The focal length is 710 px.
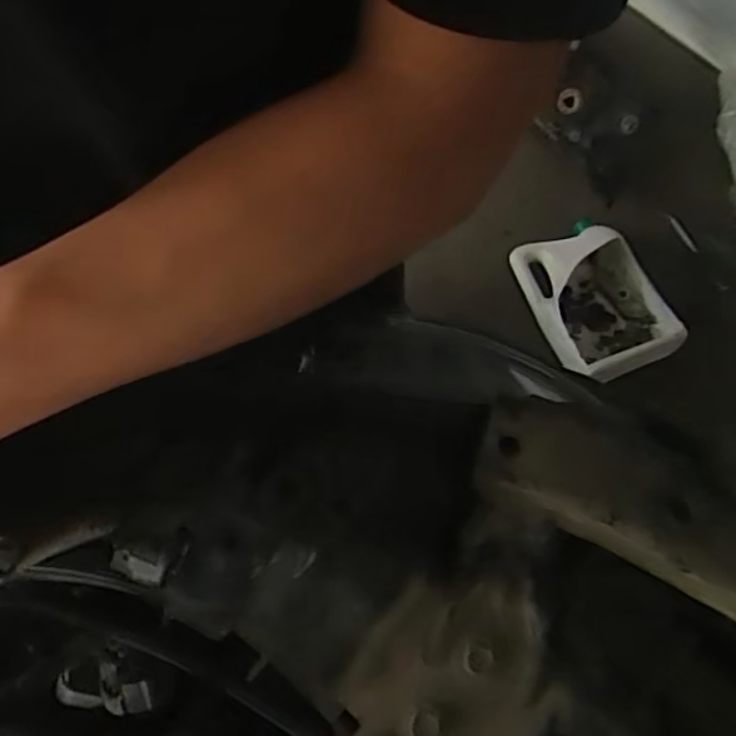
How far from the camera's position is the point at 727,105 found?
150.8 cm

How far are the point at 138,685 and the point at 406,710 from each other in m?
0.12

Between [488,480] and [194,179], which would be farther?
[488,480]

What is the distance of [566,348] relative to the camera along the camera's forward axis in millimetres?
1225

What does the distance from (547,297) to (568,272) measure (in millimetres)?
63

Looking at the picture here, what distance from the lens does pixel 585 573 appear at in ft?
1.18

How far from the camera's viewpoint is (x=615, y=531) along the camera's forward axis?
0.34 metres

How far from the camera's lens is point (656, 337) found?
125.1 cm

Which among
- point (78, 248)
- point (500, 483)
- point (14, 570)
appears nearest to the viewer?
point (78, 248)

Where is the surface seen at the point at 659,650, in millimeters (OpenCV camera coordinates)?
(150, 145, 365)

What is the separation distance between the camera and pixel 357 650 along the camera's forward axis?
309 millimetres

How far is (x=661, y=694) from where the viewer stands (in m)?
0.36

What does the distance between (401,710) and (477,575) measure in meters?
0.07

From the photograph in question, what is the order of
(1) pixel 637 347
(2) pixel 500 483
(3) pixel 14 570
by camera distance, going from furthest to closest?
(1) pixel 637 347
(2) pixel 500 483
(3) pixel 14 570

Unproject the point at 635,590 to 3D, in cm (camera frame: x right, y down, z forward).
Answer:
(13.3, 11.0, 35.2)

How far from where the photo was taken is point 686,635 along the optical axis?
0.36 metres

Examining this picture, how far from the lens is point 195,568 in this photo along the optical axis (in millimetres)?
303

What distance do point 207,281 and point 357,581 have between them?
148mm

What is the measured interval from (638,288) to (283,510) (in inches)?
46.26

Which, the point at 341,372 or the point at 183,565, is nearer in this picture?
the point at 183,565

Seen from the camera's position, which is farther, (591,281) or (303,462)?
(591,281)

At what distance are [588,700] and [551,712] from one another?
22mm

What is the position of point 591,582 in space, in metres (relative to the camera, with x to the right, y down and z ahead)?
(0.114, 0.109, 0.361)
